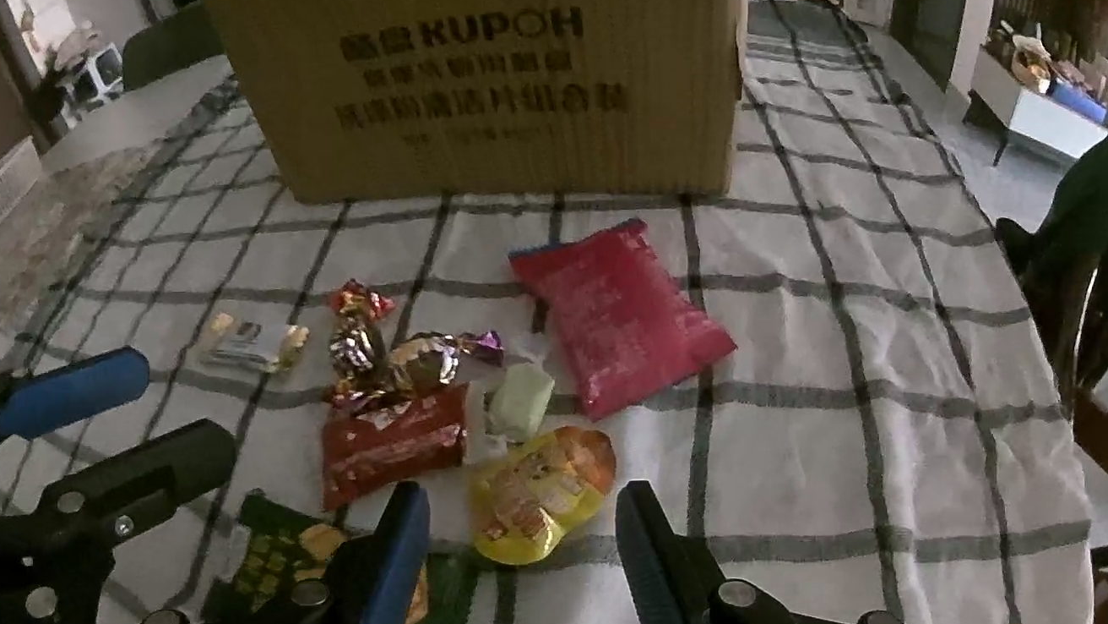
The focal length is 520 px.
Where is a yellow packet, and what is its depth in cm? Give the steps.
Location: (535, 494)
Endpoints: (474, 530), (615, 459)
Span in the image = √((615 − 474)² + (530 − 459)²) = 158 px
Actual span ≈ 4.4 cm
Distance from the camera = focal length × actual span / span in the image = 520 × 4.4 / 158 = 14.5 cm
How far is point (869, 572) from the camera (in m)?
0.117
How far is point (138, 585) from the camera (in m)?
0.145
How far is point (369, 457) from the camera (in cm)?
15.1
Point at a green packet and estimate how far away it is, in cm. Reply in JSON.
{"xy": [291, 547], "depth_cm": 14.0}
